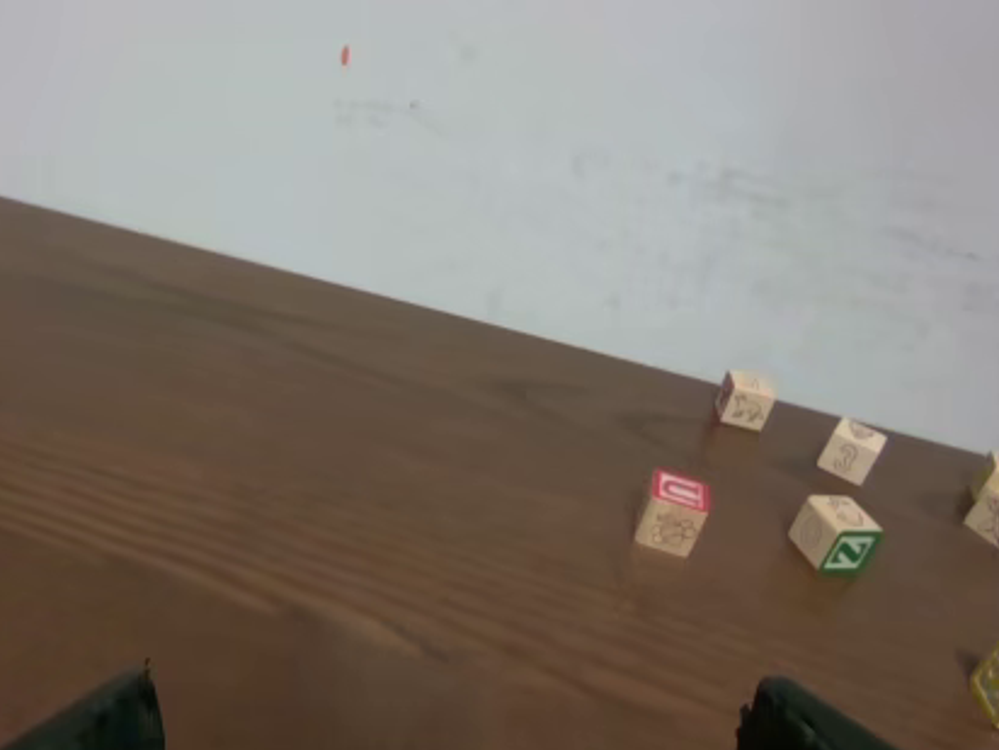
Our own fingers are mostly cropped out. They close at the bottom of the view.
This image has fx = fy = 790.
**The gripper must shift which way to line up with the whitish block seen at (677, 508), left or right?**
Right.

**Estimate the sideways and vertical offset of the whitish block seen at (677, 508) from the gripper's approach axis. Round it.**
0.11 metres right, then 0.14 metres down.

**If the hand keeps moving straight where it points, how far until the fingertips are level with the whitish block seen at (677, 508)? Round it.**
0.28 metres.

